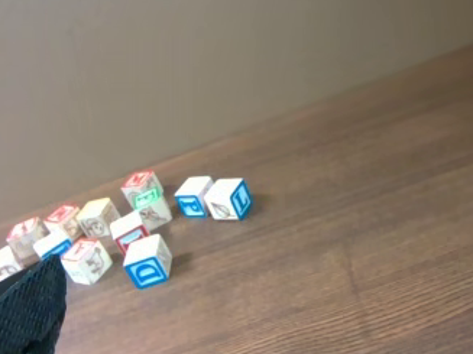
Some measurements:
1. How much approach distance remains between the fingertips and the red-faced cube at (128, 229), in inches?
11.4 in or so.
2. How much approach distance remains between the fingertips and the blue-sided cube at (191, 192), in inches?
12.9 in or so.
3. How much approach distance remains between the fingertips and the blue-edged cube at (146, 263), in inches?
9.4 in or so.
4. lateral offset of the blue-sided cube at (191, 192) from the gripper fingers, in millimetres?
104 mm to the left, roughly.
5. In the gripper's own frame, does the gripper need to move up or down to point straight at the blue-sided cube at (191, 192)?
In the tool frame, the vertical direction toward the blue-sided cube at (191, 192) is down.
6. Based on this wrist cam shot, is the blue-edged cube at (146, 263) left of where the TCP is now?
yep
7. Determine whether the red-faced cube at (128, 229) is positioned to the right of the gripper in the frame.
nope
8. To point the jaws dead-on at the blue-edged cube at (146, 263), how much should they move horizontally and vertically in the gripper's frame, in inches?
It's 5.0 in to the left and 8.4 in down.
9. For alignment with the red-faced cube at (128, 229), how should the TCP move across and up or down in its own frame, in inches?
Aligning the claw with the red-faced cube at (128, 229) in gripper coordinates takes 6.3 in to the left and 8.6 in down.
